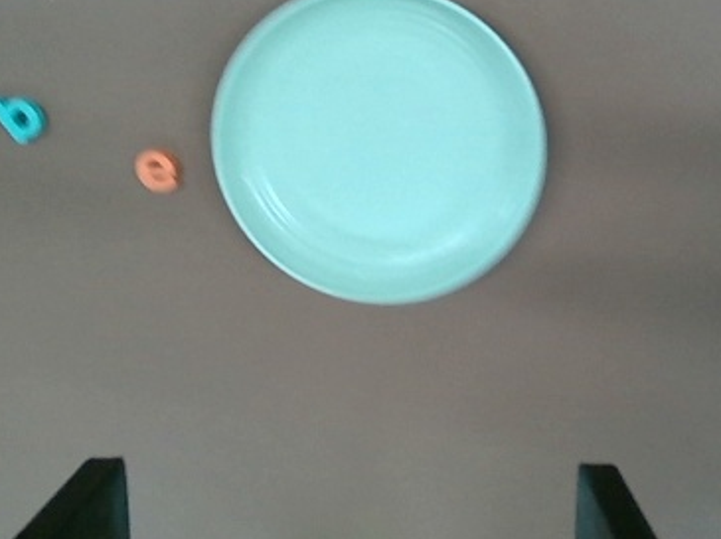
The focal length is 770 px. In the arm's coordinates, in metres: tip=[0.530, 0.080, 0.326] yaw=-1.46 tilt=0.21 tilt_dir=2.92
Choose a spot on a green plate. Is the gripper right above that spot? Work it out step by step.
Green plate: at (380, 129)
Going straight down, the gripper lands at: (422, 134)
Gap right in the image: about -0.027 m
Gap up in the image: about 0.003 m
Image right, in the arm's axes = (cos(yaw), sin(yaw)) = (cos(-1.46), sin(-1.46)) = (0.111, -0.994)
Image up, in the arm's axes = (-sin(yaw), cos(yaw)) = (0.994, 0.111)
Move = gap right * image right + gap up * image up = -0.027 * (0.111, -0.994) + 0.003 * (0.994, 0.111) = (0.000, 0.027) m
Target = tip + move = (0.530, 0.080) + (0.000, 0.027) = (0.530, 0.107) m
Distance to move = sqrt(0.000^2 + 0.027^2) = 0.027 m
Lined up (within 0.02 m)? 0.027 >= 0.02, so no
